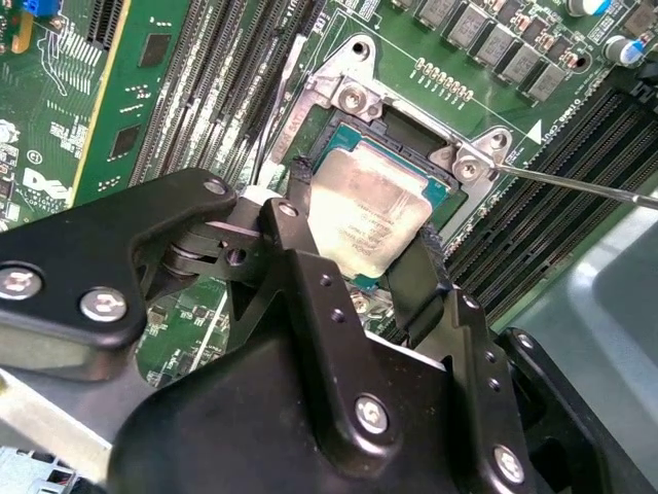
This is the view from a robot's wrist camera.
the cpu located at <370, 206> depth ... 14 cm
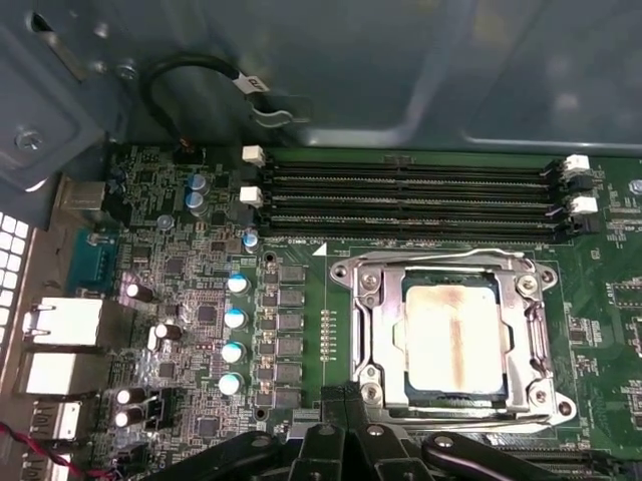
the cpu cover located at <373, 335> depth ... 17 cm
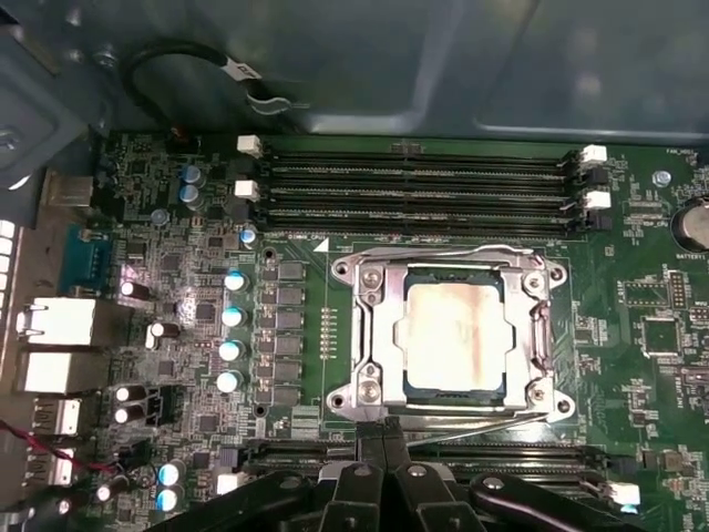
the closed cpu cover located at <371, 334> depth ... 18 cm
